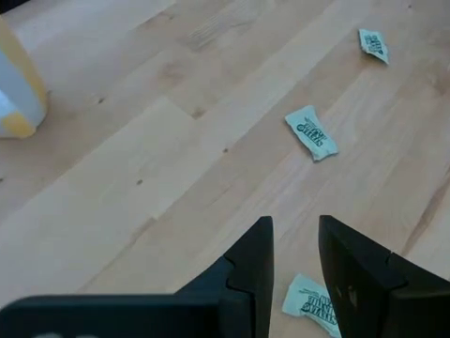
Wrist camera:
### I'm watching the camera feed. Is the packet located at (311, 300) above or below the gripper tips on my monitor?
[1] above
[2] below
2

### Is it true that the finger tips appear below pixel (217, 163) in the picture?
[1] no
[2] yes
2

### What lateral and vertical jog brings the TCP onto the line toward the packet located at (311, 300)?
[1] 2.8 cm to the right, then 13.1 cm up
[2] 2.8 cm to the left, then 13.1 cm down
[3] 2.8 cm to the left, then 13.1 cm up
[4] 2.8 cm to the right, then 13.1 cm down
4

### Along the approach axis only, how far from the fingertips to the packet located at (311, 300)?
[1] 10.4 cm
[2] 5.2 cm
1

